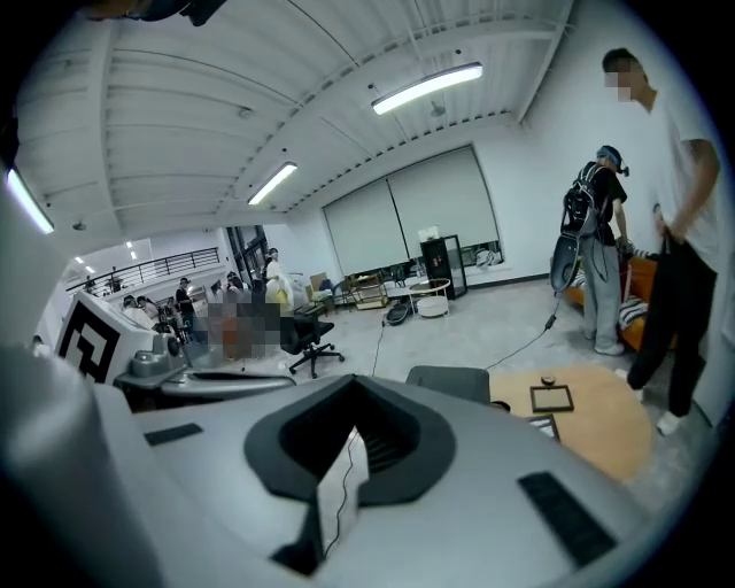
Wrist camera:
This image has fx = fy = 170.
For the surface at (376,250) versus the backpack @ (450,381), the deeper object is the surface at (376,250).
